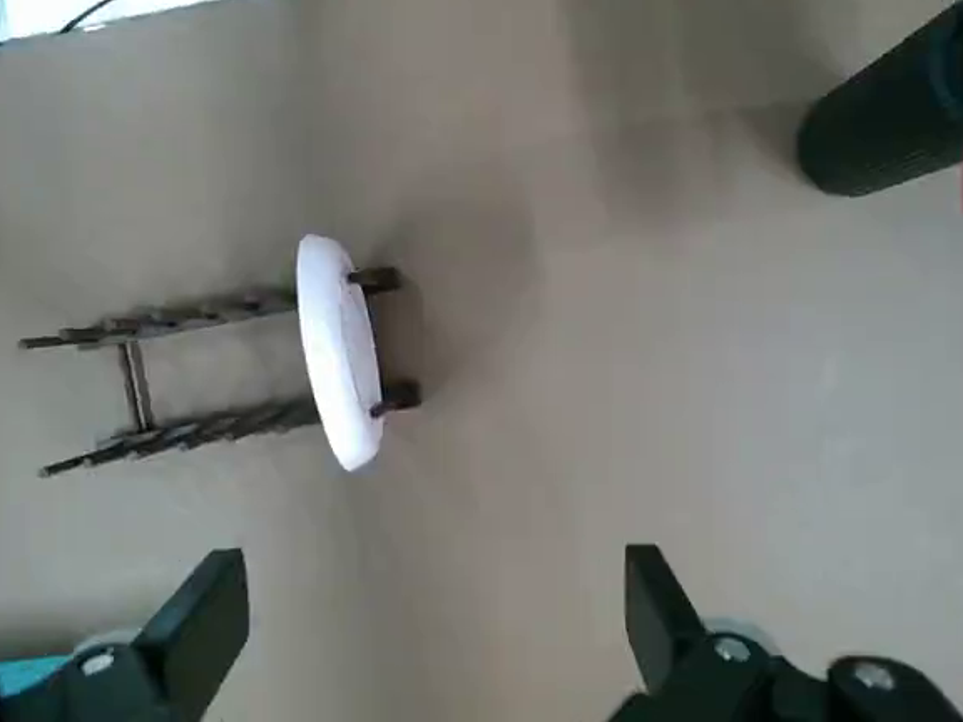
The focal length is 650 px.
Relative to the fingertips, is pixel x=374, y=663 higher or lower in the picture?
lower
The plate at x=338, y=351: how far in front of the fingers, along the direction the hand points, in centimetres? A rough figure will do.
27
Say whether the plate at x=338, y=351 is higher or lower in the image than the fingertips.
higher
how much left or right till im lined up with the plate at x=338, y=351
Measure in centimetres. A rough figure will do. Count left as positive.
8
